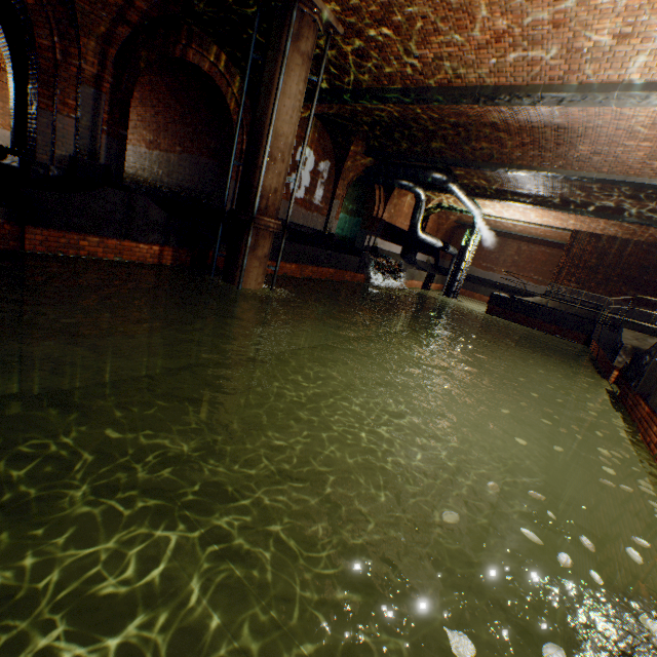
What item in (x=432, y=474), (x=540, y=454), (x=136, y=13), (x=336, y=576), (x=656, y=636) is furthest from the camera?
(x=540, y=454)

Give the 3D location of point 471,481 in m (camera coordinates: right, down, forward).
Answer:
(4.18, 4.48, 9.59)

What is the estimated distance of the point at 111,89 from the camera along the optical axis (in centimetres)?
783

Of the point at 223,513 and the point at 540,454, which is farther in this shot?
the point at 540,454

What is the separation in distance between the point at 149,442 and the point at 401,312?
683 inches

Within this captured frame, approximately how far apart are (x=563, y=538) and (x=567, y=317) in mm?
13348

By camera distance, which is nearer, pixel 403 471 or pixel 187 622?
pixel 187 622

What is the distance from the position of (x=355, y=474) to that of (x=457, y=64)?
9.94 metres

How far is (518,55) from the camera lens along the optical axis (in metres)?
6.16

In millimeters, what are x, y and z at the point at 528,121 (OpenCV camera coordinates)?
(5337, -5529, 8781)

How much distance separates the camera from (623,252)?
1709cm

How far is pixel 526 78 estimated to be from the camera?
21.5ft

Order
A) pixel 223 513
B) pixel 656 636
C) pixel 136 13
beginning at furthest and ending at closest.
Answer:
pixel 136 13 → pixel 223 513 → pixel 656 636

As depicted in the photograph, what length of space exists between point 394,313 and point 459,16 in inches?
630

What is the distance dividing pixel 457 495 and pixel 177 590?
694cm

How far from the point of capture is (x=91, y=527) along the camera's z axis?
18.8ft

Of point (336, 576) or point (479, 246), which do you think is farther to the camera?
point (479, 246)

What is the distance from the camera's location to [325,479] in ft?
28.0

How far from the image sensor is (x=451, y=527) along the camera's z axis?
7676 mm

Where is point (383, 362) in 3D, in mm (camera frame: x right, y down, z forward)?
(2960, 1853, 17703)

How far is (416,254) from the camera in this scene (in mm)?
25969

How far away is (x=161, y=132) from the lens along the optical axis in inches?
567

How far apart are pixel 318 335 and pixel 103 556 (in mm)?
10642
